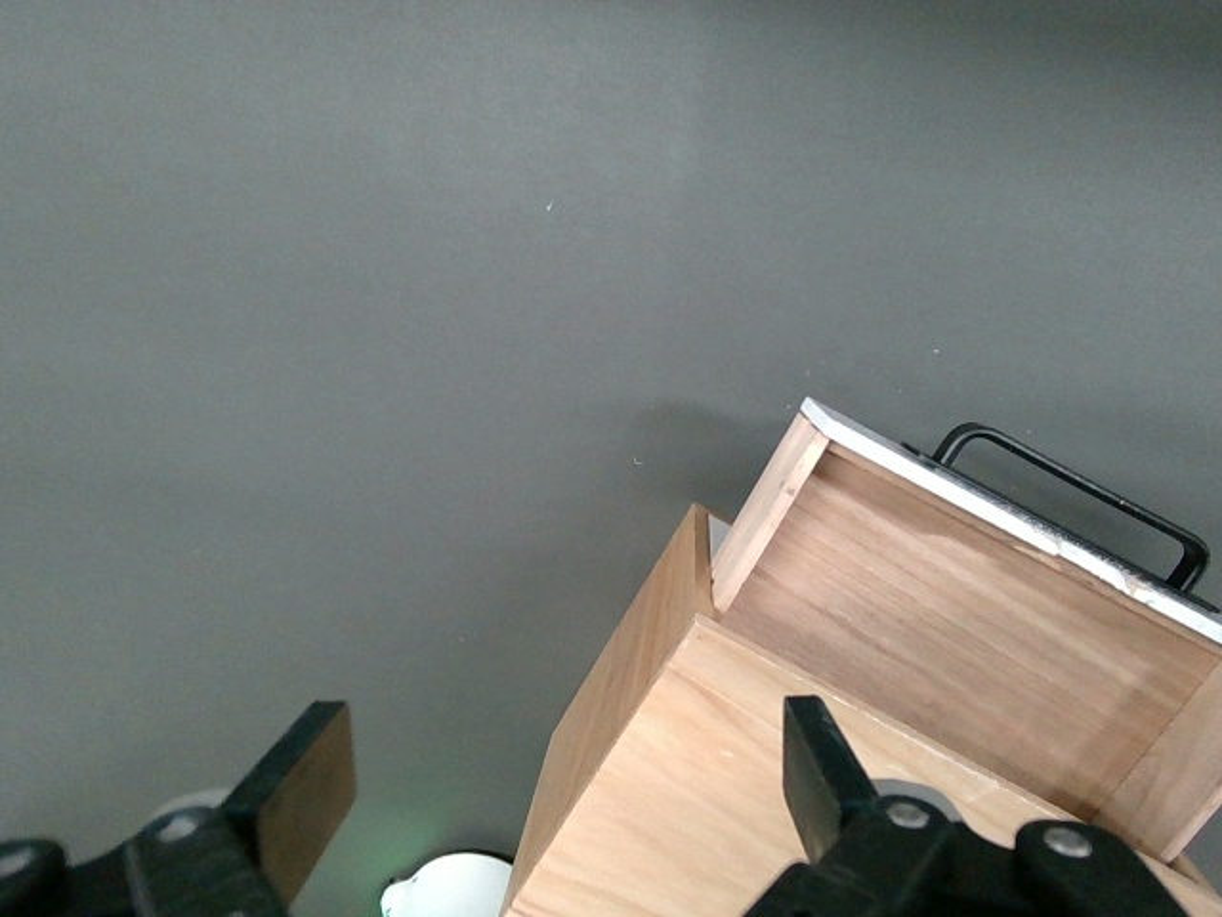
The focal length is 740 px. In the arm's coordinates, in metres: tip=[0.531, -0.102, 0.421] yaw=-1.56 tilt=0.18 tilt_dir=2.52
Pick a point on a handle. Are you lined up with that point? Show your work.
Handle: at (1194, 562)
Where the gripper would land: (663, 418)
Offset right in the picture ≈ 0.312 m
Offset up in the picture ≈ -0.059 m
Picture right, in the arm's axes = (cos(yaw), sin(yaw)) = (cos(-1.56), sin(-1.56)) = (0.011, -1.000)
Picture up, in the arm's axes = (-sin(yaw), cos(yaw)) = (1.000, 0.011)
Move = offset right · picture right + offset up · picture up = 0.312 · (0.011, -1.000) + (-0.059) · (1.000, 0.011) = (-0.056, -0.313) m
Target = tip + move = (0.531, -0.102) + (-0.056, -0.313) = (0.475, -0.415) m
Distance to move = √((-0.056)² + (-0.313)²) = 0.318 m
Lined up (within 0.02 m)? 0.318 ≥ 0.02, so no
